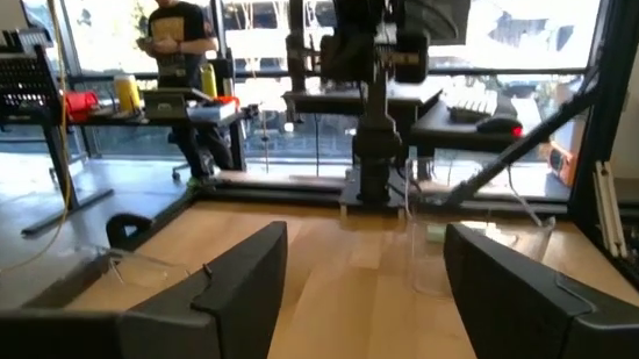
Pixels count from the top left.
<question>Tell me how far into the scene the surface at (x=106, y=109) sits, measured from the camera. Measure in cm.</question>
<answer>229.4cm</answer>
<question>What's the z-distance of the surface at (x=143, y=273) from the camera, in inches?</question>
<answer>21.7in</answer>
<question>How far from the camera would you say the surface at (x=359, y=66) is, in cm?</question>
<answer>45.4cm</answer>
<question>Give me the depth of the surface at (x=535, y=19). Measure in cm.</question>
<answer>296.5cm</answer>
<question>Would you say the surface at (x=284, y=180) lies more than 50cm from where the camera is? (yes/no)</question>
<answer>yes</answer>
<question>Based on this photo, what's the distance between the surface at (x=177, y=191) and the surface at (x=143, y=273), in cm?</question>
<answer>280.3cm</answer>
